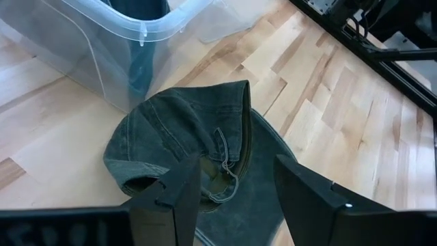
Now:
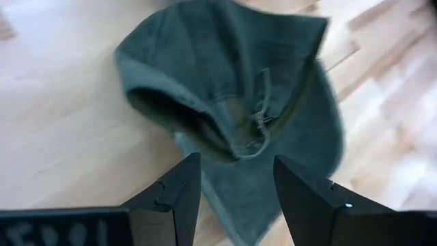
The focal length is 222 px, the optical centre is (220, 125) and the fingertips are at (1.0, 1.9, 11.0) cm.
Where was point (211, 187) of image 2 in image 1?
[202, 233]
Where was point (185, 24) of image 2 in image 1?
[147, 118]
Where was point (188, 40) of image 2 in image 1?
[153, 128]
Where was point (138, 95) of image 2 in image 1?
[130, 186]
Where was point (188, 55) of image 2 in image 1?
[156, 138]
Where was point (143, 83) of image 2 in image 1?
[130, 175]
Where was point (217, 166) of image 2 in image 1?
[204, 215]
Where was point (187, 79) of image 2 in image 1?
[161, 157]
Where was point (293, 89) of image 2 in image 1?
[242, 136]
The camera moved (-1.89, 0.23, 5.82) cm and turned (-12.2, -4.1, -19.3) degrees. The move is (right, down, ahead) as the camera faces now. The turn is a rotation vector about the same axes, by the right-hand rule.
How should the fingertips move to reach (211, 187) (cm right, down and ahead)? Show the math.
In image 1: (202, 233)
Lens distortion: small
Without the rotation = (202, 233) rotated by (12.2, 4.1, 19.3) degrees = (194, 171)
Parallax in x = 194 - 211 = -17 px
Pixels from centre = 194 - 220 = -26 px
Depth = (focal length × move right - pixels from centre × move ahead) / parallax = (222 × (-1.89) - (-26) × 5.82) / (-17) = (-419.58 - (-151.32)) / (-17) = -268.26 / (-17) = 15.8 cm
Right of the camera = (x - centre x) × depth / focal length = (211 - 220) × 15.8 / 222 = -0.6 cm
Down from the camera = (y - centre y) × depth / focal length = (187 - 125) × 15.8 / 222 = 4.4 cm
From the fingertips = (right, down, depth) - fingertips = (-0.6, 4.4, 15.8) - (1.0, 1.9, 11.0) = (-1.6, 2.5, 4.8) cm
If I closed now, would that point be between the fingertips? no
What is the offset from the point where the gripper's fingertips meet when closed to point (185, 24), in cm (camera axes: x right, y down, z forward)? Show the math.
In image 1: (147, 118)
Lens distortion: small
Without the rotation = (147, 118) rotated by (12.2, 4.1, 19.3) degrees = (176, 49)
Parallax in y = 49 - 24 = 25 px
Pixels from centre = 49 - 125 = -76 px
Depth = (focal length × move down - pixels from centre × move ahead) / parallax = (222 × 0.23 - (-76) × 5.82) / 25 = (51.06 - (-442.32)) / 25 = 493.38 / 25 = 19.7 cm
Right of the camera = (x - centre x) × depth / focal length = (185 - 220) × 19.7 / 222 = -3.1 cm
Down from the camera = (y - centre y) × depth / focal length = (24 - 125) × 19.7 / 222 = -9.0 cm
From the fingertips = (right, down, depth) - fingertips = (-3.1, -9.0, 19.7) - (1.0, 1.9, 11.0) = (-4.1, -10.9, 8.7) cm
If I closed now, would that point be between the fingertips? no
